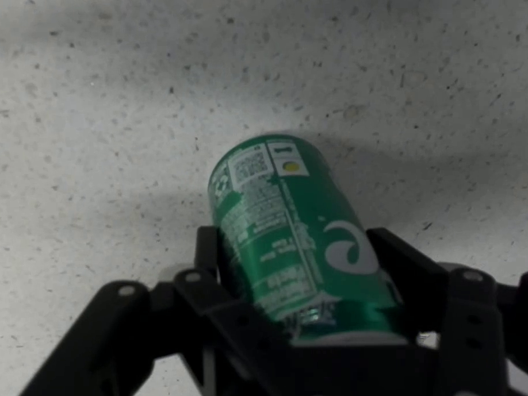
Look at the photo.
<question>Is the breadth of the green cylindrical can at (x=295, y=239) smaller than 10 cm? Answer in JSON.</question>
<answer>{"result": true}</answer>
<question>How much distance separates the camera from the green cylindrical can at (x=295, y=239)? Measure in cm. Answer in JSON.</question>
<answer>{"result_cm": 13.5}</answer>
